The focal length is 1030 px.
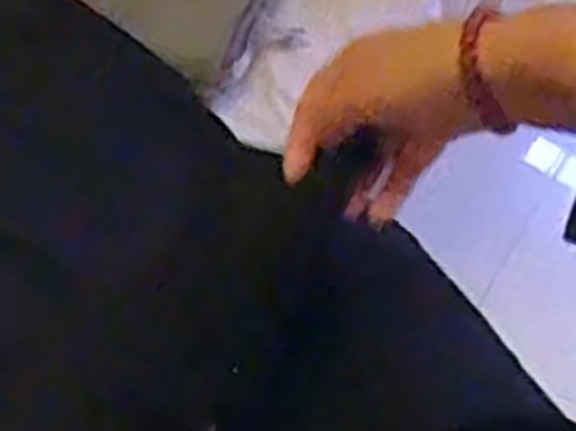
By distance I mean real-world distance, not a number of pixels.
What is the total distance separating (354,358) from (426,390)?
0.133 feet

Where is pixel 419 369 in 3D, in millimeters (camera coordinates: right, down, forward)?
(70, 83, 559)

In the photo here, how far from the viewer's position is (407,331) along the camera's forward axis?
0.583 metres

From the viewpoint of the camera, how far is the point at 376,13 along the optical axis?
0.723 meters

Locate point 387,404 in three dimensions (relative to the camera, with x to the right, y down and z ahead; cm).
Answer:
(5.2, 9.9, 54.4)

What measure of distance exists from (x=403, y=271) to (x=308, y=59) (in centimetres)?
16.4

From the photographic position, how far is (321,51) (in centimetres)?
70.1

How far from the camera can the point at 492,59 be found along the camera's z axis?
1.478 feet

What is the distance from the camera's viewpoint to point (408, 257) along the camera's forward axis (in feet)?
2.101

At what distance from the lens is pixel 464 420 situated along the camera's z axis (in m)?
0.533

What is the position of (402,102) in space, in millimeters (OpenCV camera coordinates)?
(51, -51, 474)

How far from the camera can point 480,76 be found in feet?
1.492

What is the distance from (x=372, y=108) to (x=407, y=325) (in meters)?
0.152

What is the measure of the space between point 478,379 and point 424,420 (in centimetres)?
4.7

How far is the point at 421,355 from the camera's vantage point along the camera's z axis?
568mm

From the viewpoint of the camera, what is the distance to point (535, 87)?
1.467 feet
